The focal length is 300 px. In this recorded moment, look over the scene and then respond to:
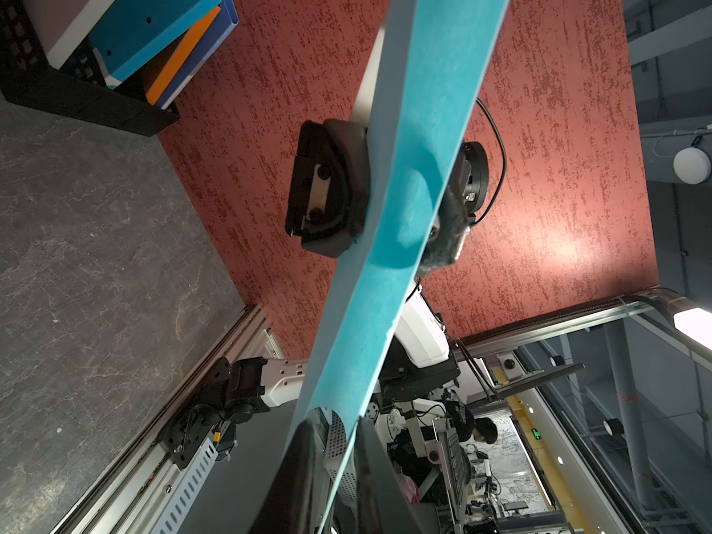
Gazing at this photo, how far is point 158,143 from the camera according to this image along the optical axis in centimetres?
64.5

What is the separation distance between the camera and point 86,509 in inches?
13.34

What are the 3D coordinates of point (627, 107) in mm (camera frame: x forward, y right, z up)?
(628, 531, 294)

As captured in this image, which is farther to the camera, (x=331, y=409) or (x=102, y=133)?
(x=102, y=133)

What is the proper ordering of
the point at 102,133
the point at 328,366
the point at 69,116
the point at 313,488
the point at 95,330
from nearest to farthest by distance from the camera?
1. the point at 313,488
2. the point at 328,366
3. the point at 95,330
4. the point at 69,116
5. the point at 102,133

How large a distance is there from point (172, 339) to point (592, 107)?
913mm

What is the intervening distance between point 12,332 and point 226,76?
1.923ft

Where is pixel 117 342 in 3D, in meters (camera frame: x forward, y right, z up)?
(0.432, -0.363, -0.107)

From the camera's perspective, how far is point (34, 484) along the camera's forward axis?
0.302 m

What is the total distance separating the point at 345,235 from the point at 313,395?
60 millimetres

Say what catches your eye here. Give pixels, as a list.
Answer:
- paper (374,295)

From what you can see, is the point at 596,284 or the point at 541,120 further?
the point at 596,284

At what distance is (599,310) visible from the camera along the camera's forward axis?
2.416ft

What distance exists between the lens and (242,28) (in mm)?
621

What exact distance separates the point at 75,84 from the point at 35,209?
18.2 cm

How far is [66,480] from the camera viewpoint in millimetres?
328

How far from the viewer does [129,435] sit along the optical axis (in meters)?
0.409

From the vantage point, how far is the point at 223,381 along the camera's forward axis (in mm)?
541
